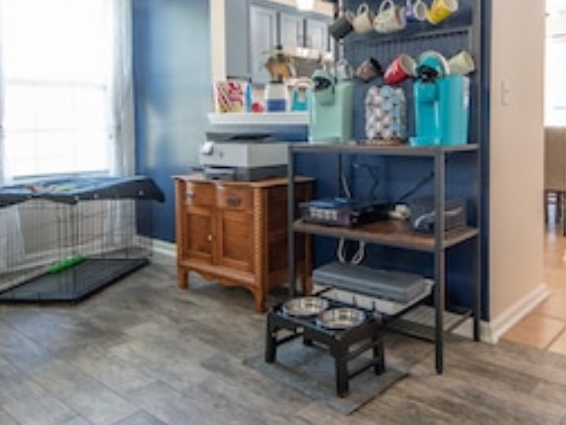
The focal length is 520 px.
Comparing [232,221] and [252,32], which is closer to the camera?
[232,221]

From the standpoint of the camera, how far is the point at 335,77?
275cm

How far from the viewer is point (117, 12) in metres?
4.31

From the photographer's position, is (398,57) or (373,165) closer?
(398,57)

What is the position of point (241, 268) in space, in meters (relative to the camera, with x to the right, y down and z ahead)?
(-0.20, 0.30, 3.21)

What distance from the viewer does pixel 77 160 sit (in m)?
4.50

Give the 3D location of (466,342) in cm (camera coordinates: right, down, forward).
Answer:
(91, 61, 252)

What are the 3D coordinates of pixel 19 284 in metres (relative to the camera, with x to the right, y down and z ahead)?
(-1.71, 0.43, 3.88)

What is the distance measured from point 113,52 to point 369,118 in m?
2.65

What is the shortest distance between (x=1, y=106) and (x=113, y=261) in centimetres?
138

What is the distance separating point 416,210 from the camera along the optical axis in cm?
245

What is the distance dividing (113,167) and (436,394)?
3385 millimetres

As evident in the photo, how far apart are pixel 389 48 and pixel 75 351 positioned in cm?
219

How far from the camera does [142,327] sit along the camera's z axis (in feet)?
9.87

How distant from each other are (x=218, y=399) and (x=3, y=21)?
318 centimetres

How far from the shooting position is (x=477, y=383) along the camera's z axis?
2.15 m

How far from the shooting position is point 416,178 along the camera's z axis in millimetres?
2734

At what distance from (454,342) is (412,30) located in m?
1.60

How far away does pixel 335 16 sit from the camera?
2.83 metres

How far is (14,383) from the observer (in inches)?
97.5

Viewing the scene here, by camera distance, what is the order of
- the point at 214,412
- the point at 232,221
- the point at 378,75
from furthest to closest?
1. the point at 232,221
2. the point at 378,75
3. the point at 214,412

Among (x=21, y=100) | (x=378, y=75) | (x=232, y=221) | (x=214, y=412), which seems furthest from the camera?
(x=21, y=100)

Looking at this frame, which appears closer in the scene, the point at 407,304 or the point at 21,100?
the point at 407,304
